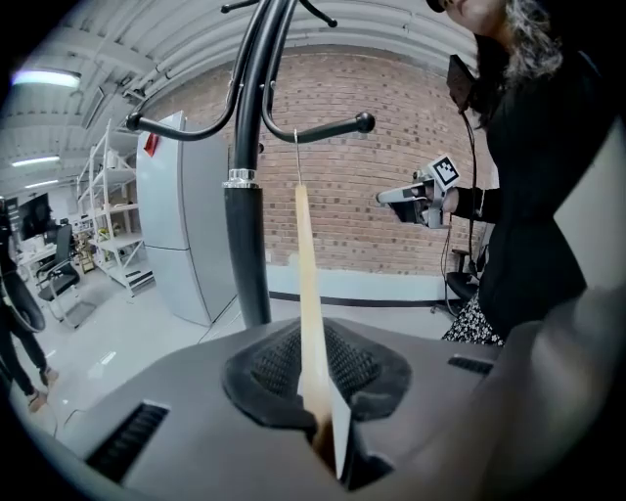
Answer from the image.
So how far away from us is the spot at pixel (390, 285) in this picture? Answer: About 4 ft.
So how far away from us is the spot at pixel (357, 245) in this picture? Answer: About 4 ft.
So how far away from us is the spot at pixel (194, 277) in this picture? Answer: About 3 ft.
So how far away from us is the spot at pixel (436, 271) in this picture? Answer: About 4 ft.
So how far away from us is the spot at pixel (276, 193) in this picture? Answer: About 4 ft.
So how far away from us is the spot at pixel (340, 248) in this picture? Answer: About 4 ft.
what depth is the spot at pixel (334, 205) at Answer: About 4 ft.
